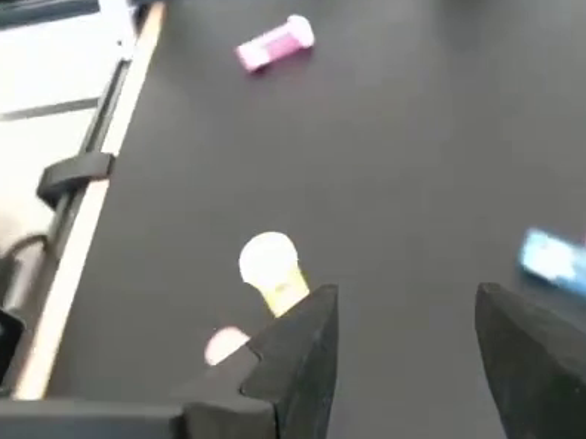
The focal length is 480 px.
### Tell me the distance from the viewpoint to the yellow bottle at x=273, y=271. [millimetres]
228 millimeters

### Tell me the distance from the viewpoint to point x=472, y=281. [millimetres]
258 millimeters

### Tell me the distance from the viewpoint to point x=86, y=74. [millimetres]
500 millimeters

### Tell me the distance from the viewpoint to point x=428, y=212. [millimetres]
295 millimeters

